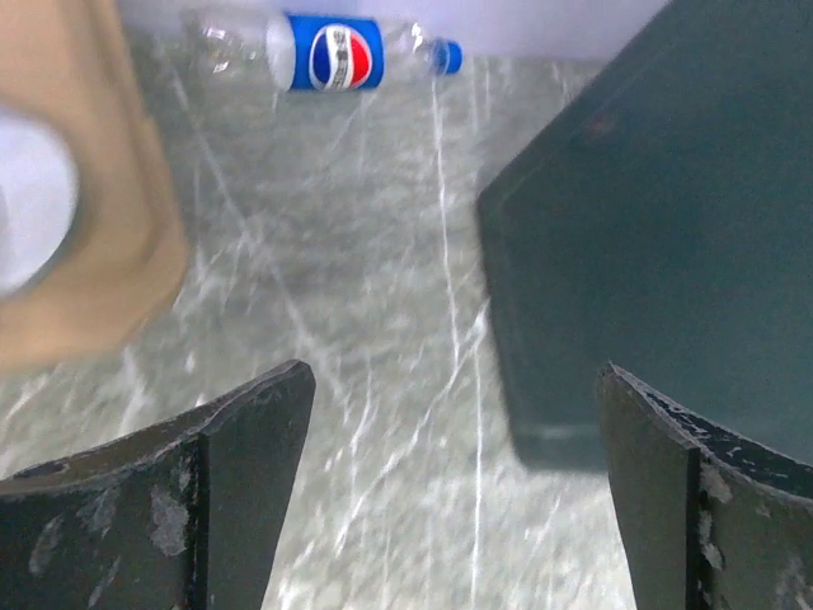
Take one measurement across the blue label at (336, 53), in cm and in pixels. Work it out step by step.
Real size: about 7.2 cm
Opposite edges: (296, 53), (384, 53)
Apparent size = 384 - 296 = 88 px
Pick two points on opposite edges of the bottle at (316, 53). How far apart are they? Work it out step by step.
Real size: about 22.5 cm
Opposite edges: (191, 42), (459, 66)
Apparent size = sqrt((459 - 191)^2 + (66 - 42)^2) = 269 px
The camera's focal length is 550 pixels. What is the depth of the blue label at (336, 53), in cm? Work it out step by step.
Depth = focal length * real size / apparent size = 550 * 7.2 / 88 = 45.0 cm
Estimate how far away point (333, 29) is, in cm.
41.6
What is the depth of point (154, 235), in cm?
19.1
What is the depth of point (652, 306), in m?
0.317
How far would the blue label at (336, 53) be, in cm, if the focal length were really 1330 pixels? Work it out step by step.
Depth = focal length * real size / apparent size = 1330 * 7.2 / 88 = 108.8 cm
